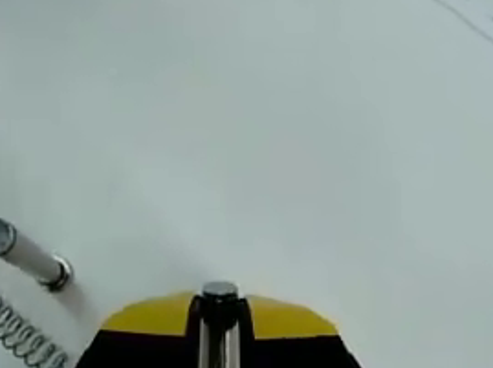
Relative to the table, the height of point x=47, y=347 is 0 centimetres.
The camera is 16 centimetres above the table.
